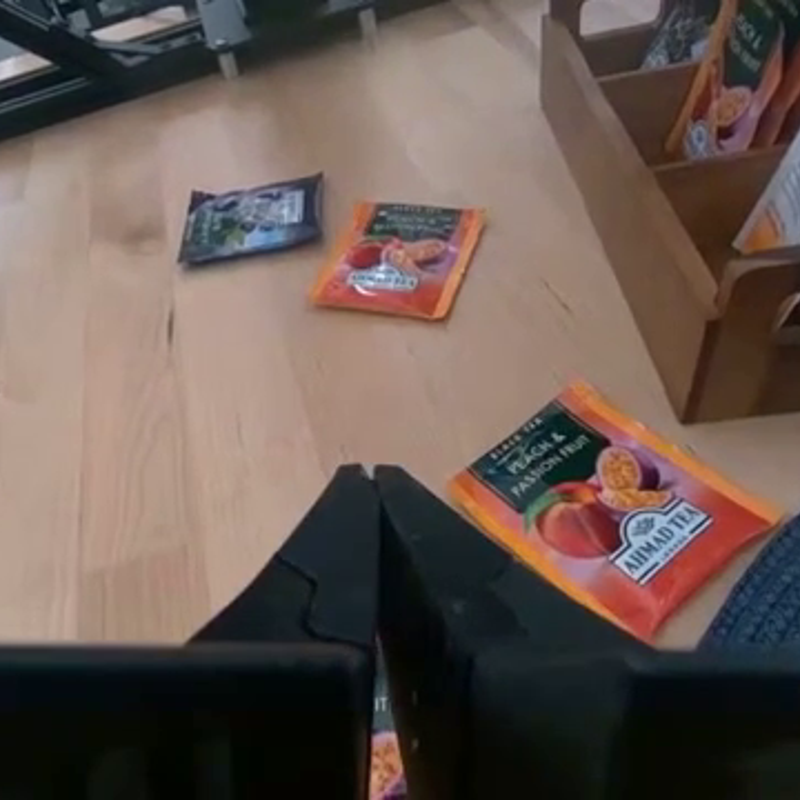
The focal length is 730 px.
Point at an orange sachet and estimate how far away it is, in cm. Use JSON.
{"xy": [396, 267], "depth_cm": 32.7}
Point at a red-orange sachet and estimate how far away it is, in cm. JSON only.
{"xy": [603, 507], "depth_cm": 22.3}
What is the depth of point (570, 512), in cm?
22.5
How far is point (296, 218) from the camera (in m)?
0.37
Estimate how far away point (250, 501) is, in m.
0.26
